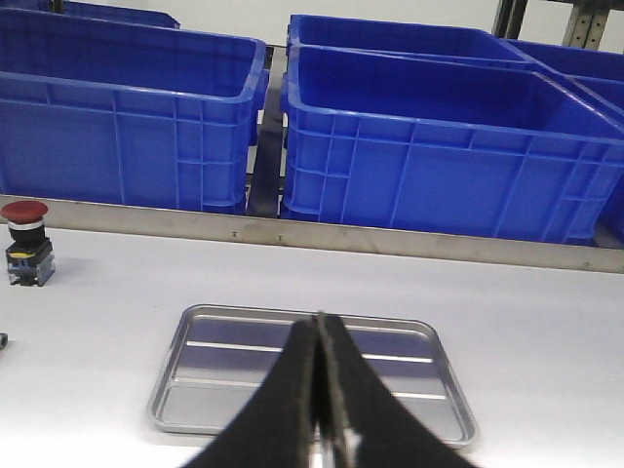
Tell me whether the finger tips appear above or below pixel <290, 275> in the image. The finger tips appear below pixel <290, 275> in the image.
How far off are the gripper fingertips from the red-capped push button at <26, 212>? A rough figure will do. Around 42cm to the red-capped push button at <26, 212>.
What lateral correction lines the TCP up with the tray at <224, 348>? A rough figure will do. Should be 8cm left.
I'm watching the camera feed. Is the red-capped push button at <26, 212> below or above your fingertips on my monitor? The red-capped push button at <26, 212> appears above the fingertips in the camera image.
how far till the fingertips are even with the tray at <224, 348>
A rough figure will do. Approx. 25cm.
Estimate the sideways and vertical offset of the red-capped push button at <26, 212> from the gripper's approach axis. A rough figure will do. It's 26cm left and 8cm down in the gripper's frame.
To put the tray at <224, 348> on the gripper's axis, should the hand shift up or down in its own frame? To aim directly at the tray at <224, 348>, the end effector must shift, in its own frame, down.
